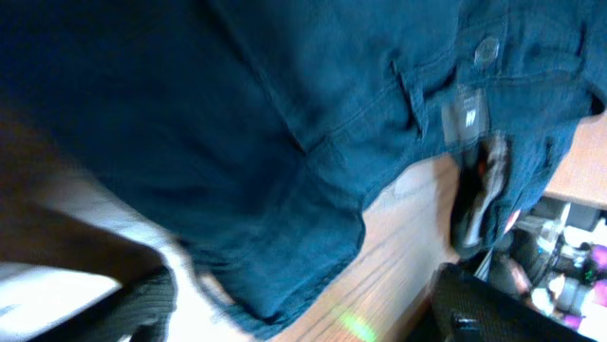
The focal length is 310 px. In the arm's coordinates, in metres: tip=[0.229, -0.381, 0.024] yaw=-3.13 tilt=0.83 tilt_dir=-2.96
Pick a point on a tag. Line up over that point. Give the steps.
Tag: pixel (465, 113)
Where the gripper would land: (249, 247)
Gap right in the image ≈ 0.168 m
Gap up in the image ≈ 0.033 m
Image right, in the arm's axes = (cos(yaw), sin(yaw)) = (cos(-3.13), sin(-3.13)) = (-1.000, -0.012)
Image up, in the arm's axes = (-sin(yaw), cos(yaw)) = (0.012, -1.000)
Move = gap right × image right + gap up × image up = 0.168 × (-1.000, -0.012) + 0.033 × (0.012, -1.000) = (-0.168, -0.035) m
Target = tip + move = (0.229, -0.381) + (-0.168, -0.035) = (0.061, -0.416) m
Distance to move = √((-0.168)² + (-0.035)²) = 0.172 m
Already lined up (within 0.02 m)? 0.172 ≥ 0.02, so no
